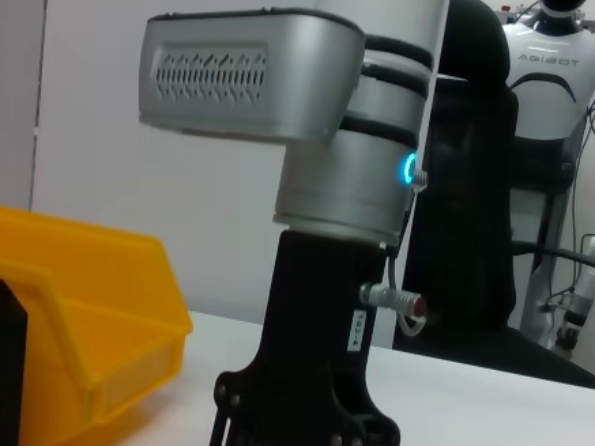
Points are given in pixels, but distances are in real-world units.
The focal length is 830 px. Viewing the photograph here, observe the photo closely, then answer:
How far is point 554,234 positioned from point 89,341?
2.10m

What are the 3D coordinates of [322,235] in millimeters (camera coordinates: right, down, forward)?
(10, 5, 336)

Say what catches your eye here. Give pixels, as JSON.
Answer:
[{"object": "yellow bin", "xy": [67, 310]}]

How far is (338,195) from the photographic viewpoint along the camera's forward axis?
1.090ft

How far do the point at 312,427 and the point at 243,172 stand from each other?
0.54 m

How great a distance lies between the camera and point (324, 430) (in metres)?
0.34

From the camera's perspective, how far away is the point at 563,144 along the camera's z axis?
2360 mm

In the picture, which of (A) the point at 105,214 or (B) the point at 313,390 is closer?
(B) the point at 313,390

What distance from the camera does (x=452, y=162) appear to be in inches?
78.82

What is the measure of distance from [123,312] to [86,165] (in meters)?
0.30

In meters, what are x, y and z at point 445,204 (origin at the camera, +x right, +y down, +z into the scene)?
(0.353, -0.044, 2.000)

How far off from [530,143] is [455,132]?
1.417ft

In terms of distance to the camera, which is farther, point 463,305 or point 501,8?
point 501,8

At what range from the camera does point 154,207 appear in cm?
86.8

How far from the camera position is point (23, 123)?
0.84 m

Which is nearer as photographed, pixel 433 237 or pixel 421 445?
pixel 421 445

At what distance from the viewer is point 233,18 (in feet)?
1.00

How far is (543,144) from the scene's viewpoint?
2.34 m
